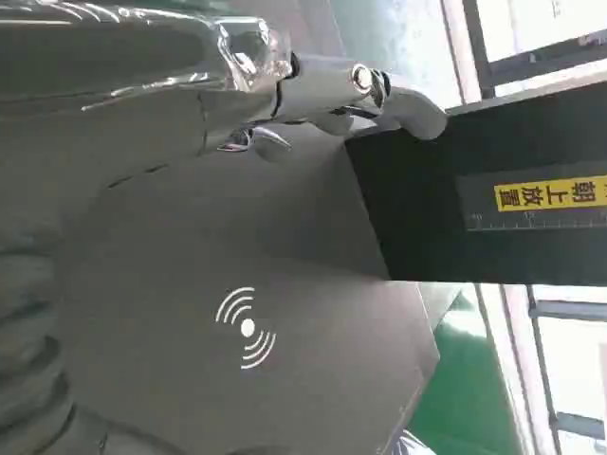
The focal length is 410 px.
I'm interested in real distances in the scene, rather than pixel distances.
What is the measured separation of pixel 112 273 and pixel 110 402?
61 mm

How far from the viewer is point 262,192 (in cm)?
28.6

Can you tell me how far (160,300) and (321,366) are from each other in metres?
0.155

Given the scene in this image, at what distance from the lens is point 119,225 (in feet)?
0.686

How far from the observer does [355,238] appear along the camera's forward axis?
14.64 inches

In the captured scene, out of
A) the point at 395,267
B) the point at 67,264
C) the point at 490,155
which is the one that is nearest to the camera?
the point at 67,264

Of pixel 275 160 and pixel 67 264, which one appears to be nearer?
pixel 67 264

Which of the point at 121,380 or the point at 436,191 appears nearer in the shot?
the point at 121,380

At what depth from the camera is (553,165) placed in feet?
0.842

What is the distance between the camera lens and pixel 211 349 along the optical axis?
249 millimetres

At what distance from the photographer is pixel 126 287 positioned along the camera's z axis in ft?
0.689

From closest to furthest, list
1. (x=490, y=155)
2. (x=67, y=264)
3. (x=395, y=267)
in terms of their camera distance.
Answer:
(x=67, y=264), (x=490, y=155), (x=395, y=267)

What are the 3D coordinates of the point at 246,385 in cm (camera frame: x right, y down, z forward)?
(-3.7, 10.3, 26.7)

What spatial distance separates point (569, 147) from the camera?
0.246m

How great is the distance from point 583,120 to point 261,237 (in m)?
0.220

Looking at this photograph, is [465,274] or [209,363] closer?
[209,363]

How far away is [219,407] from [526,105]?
272 mm

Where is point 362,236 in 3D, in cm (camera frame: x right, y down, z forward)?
(5.7, 0.9, 38.1)

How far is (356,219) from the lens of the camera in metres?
0.375

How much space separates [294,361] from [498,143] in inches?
8.53

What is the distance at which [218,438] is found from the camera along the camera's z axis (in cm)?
24.9

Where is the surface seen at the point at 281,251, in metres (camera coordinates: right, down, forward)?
(-0.015, 0.018, 0.299)

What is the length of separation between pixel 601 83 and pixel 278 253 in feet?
0.759
